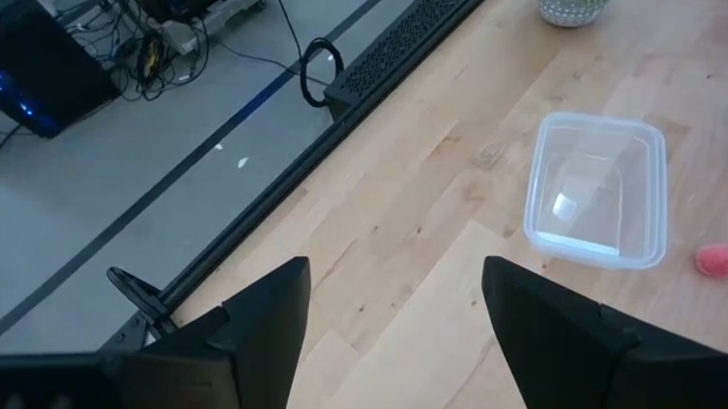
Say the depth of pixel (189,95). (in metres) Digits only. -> 2.100
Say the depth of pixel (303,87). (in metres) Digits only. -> 1.697
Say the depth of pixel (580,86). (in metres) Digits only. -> 0.509
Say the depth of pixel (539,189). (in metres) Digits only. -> 0.398
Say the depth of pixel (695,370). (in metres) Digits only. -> 0.046
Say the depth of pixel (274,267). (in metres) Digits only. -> 0.452
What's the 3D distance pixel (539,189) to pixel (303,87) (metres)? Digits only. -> 1.465
